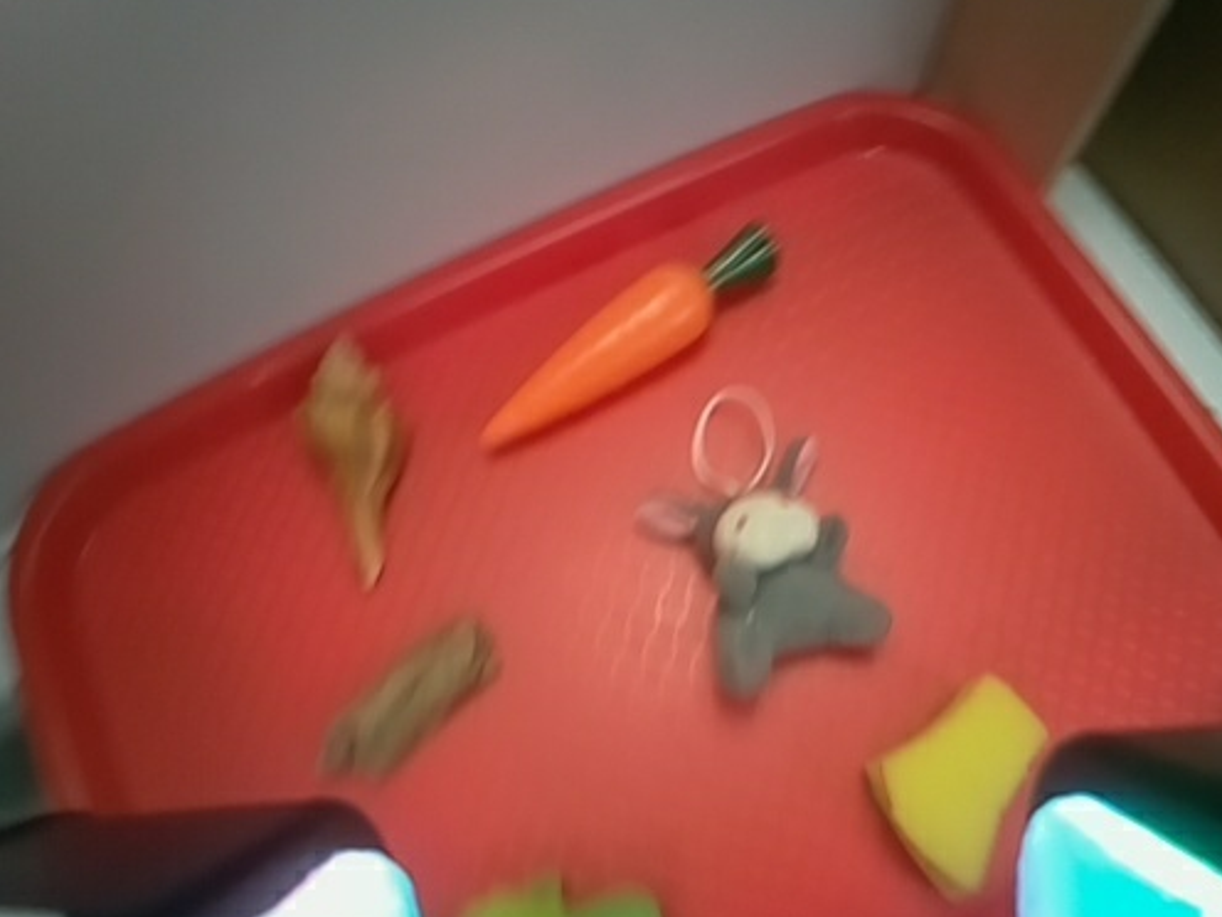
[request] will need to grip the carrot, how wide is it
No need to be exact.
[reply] Roughly 3cm
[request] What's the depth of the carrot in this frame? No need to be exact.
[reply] Roughly 28cm
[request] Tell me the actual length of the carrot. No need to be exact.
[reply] Roughly 13cm
